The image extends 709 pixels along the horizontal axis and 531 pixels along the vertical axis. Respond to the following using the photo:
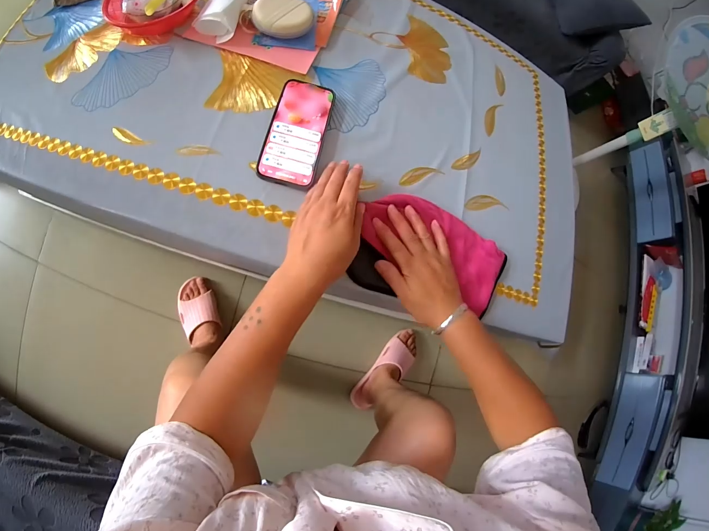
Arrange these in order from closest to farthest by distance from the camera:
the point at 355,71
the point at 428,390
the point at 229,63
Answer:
1. the point at 229,63
2. the point at 355,71
3. the point at 428,390

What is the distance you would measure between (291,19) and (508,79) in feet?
1.583

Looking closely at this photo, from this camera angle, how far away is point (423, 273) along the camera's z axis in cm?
43.6

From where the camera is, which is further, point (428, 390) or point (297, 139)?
point (428, 390)

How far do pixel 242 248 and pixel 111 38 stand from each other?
1.432 ft

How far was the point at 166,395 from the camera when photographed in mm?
344

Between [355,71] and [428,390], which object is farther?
[428,390]

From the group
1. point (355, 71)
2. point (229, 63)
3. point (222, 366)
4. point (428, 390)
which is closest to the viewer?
point (222, 366)

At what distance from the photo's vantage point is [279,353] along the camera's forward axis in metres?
0.321

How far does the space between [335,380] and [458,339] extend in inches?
22.15

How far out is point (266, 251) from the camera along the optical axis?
0.415 meters

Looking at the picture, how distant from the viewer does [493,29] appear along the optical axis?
924 millimetres

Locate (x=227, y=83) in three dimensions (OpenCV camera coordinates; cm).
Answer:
(-17.9, -26.2, 40.8)

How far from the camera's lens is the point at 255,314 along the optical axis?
32.7 cm

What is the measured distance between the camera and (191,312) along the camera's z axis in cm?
73.0

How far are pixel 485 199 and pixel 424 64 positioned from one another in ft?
0.874

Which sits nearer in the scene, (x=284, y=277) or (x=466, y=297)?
(x=284, y=277)

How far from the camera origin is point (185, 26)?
386mm

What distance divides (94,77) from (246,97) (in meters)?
0.260

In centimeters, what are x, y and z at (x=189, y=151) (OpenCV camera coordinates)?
(-21.4, -14.8, 38.4)

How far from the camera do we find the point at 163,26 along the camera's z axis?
13.75 inches

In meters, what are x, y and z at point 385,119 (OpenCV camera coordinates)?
(0.051, -0.224, 0.483)

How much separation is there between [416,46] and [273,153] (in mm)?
367
